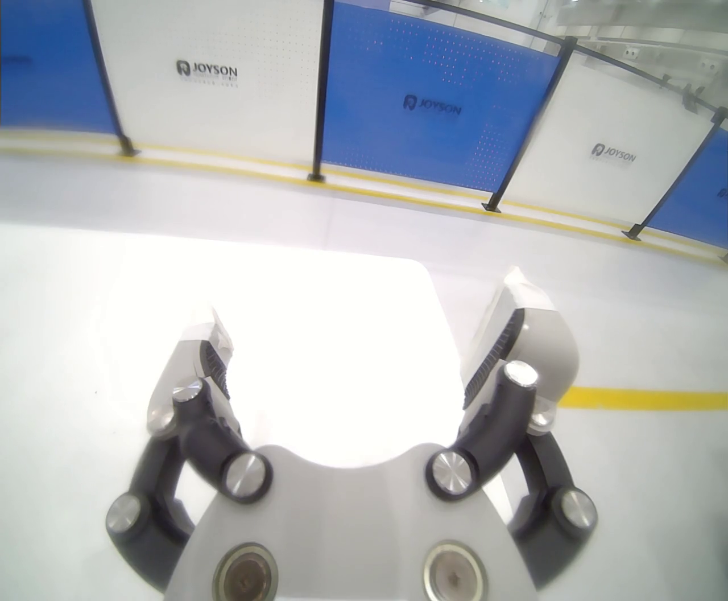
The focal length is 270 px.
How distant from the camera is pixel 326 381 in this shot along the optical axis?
0.970ft

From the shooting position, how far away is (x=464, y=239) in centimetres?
184.0

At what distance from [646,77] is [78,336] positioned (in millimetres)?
2869

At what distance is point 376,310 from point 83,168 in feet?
8.338

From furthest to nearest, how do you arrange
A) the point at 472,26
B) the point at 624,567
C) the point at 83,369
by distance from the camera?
the point at 472,26 → the point at 624,567 → the point at 83,369

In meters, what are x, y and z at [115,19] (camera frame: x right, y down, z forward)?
(-1.496, -1.616, 1.404)

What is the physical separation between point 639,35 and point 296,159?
7.718 ft

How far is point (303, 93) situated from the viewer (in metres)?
1.694

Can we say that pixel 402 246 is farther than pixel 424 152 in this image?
No

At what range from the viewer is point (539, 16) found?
1455 millimetres

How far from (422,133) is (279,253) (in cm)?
181.6

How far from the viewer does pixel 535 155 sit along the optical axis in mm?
1943

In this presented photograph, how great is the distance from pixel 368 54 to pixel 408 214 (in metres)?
0.974

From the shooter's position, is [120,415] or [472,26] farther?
[472,26]

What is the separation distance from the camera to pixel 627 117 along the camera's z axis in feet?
5.693

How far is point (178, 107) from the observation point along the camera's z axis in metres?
1.767

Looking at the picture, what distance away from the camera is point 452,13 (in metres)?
1.438

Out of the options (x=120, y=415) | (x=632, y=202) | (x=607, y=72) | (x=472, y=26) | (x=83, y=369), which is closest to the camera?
(x=120, y=415)

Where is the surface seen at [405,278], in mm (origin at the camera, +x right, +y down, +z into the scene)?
(67, -17, 444)

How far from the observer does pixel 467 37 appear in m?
1.492

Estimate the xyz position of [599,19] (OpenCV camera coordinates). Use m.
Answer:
(1.399, -1.617, 1.439)

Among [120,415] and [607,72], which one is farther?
[607,72]

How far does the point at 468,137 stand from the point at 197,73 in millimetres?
1819
